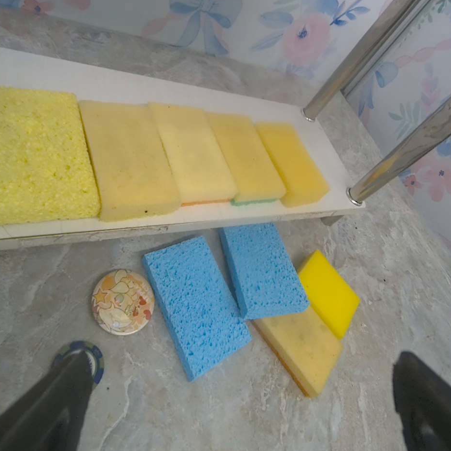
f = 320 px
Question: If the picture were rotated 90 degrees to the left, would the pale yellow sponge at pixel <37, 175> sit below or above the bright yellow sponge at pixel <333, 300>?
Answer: below

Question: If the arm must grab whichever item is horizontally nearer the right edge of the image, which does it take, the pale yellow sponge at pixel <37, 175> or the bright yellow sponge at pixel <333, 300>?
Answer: the bright yellow sponge

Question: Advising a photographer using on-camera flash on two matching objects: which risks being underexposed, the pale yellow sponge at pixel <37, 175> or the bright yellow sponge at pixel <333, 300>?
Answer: the bright yellow sponge

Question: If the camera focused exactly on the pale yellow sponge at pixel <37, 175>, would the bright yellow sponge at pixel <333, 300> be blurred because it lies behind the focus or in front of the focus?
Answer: behind the focus

